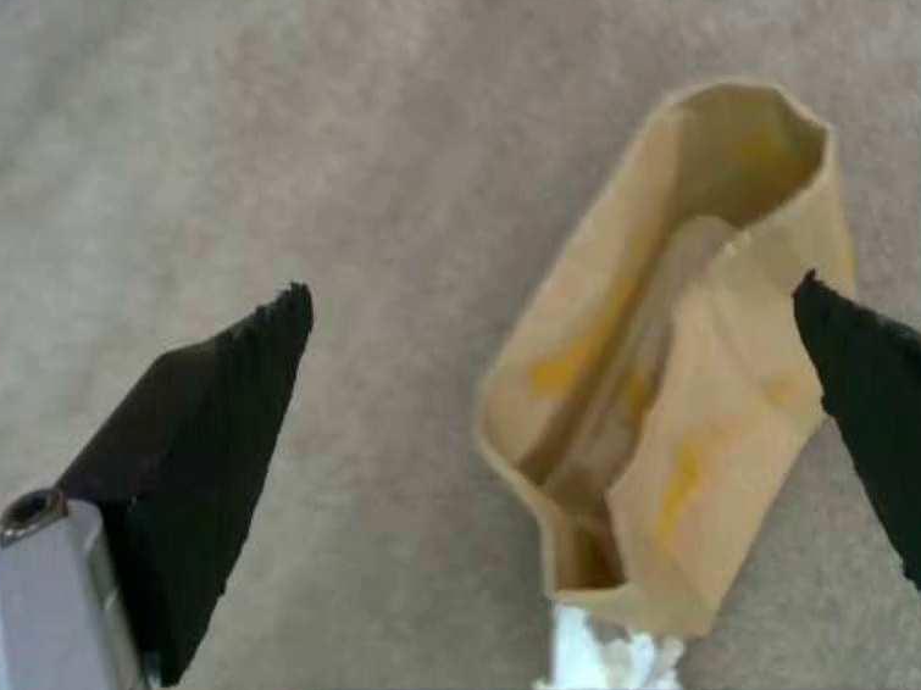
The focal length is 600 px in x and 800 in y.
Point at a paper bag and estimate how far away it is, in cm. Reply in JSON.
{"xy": [716, 205], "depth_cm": 27.0}
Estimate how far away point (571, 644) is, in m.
0.239
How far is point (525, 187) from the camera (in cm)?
32.8
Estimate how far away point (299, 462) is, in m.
0.321
